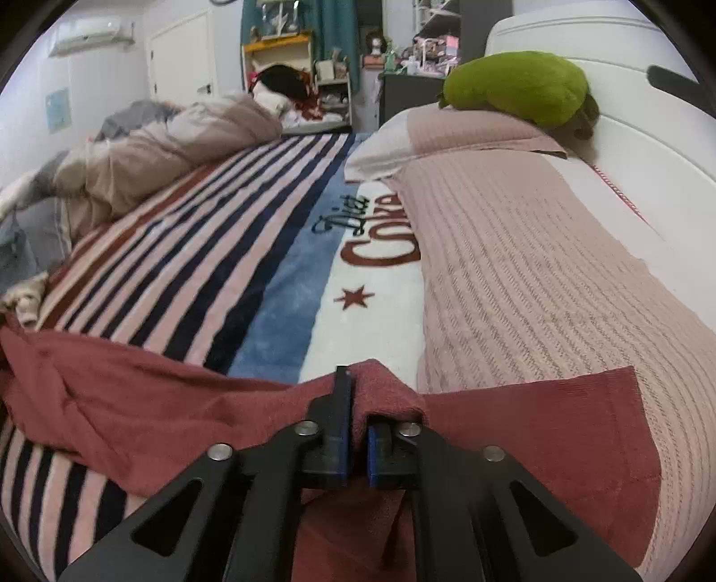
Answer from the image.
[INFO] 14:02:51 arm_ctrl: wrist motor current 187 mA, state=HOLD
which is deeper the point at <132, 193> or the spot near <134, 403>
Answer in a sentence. Between the point at <132, 193> and the spot near <134, 403>, the greater distance from the camera belongs to the point at <132, 193>.
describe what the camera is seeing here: A black gripper is pinching a reddish cloth over a bed with striped bedding, a ribbed pinkish cover and a green plush thing on the pillow, with cluttered shelves behind.
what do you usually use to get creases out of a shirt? an iron
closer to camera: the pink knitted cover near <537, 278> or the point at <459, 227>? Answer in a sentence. Looking at the pink knitted cover near <537, 278> and the point at <459, 227>, the camera sits closer to the pink knitted cover near <537, 278>.
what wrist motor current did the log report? 187 mA
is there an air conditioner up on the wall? Yes, there's a white one high on the left wall.
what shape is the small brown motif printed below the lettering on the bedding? It's a star.
